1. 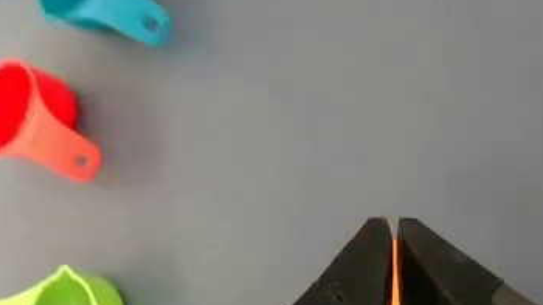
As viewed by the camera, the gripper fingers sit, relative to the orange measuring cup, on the right.
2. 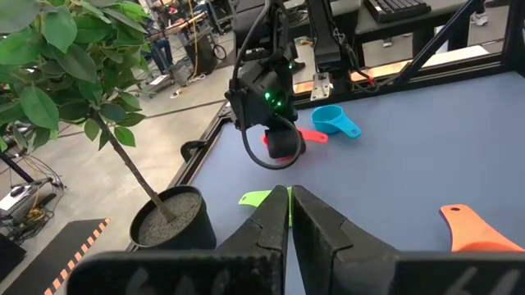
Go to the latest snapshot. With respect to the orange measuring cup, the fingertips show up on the left side of the frame.
